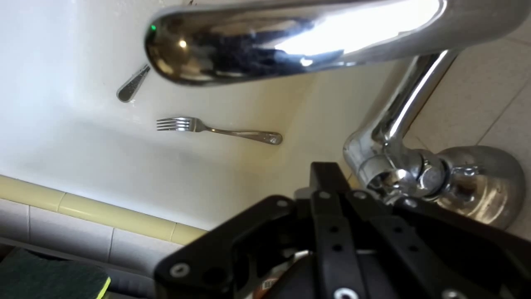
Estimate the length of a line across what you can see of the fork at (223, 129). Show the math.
True size ~ 21.8 cm
Opposite edges: (156, 121), (282, 137)
Size in pixels = sqrt((282 - 156)**2 + (137 - 121)**2) = 127 px
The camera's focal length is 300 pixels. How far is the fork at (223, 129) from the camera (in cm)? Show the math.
Distance = focal length * true size / size in pixels = 300 * 21.8 / 127 = 51.5 cm
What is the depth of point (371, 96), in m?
0.496
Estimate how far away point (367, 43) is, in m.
0.114
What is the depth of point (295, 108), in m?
0.511
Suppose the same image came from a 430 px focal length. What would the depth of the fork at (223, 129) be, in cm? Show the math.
Distance = focal length * true size / size in pixels = 430 * 21.8 / 127 = 73.8 cm
